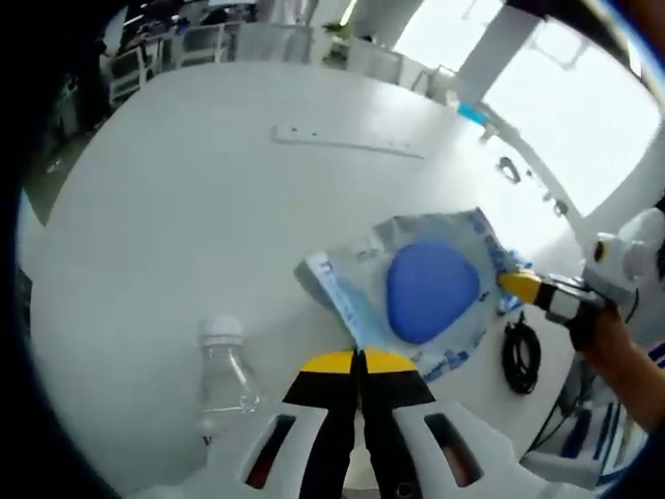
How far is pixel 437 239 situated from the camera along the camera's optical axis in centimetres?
19.1

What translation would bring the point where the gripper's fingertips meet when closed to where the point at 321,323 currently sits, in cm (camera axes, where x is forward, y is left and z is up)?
(5.2, 2.3, -0.6)

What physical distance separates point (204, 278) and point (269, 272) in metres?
0.061

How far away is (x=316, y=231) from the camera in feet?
0.731

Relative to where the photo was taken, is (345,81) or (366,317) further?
(345,81)

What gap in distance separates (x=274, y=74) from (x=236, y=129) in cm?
36.9

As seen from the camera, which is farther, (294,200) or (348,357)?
(294,200)

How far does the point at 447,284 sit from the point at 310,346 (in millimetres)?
124

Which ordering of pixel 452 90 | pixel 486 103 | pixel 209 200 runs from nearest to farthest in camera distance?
pixel 209 200 < pixel 452 90 < pixel 486 103

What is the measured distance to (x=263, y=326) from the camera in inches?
6.25

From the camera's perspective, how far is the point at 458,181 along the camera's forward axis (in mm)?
413

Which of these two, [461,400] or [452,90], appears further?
[452,90]

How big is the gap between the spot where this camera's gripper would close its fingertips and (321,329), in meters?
0.056

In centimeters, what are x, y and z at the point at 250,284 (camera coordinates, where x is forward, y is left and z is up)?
(17.3, 8.7, -2.4)

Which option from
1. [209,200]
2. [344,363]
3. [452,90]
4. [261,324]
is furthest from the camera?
[452,90]

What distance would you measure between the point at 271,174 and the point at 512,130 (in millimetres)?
2599

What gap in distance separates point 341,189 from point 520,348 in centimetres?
32.9

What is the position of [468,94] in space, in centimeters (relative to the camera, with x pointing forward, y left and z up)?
(191.0, -143.1, 200.6)

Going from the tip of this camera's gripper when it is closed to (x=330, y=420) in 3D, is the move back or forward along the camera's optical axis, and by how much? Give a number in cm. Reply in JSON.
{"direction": "back", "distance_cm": 6.7}

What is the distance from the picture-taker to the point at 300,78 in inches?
18.23

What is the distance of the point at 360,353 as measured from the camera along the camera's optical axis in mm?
114

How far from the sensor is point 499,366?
21.6 centimetres

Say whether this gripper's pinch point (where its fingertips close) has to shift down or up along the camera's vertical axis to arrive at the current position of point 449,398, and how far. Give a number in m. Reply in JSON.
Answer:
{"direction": "down", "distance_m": 0.096}

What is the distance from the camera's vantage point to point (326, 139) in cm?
31.8

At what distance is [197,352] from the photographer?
0.128m

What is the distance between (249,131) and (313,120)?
12.3 cm

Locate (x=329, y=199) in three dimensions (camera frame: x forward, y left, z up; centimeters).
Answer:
(25.2, 2.7, 6.6)
